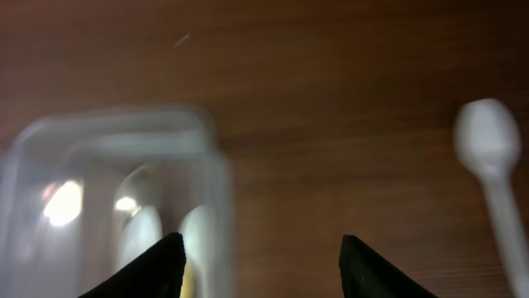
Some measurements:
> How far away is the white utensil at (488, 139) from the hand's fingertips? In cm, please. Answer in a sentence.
From the end effector fingertips to the white utensil at (488, 139) it is 23.6 cm.
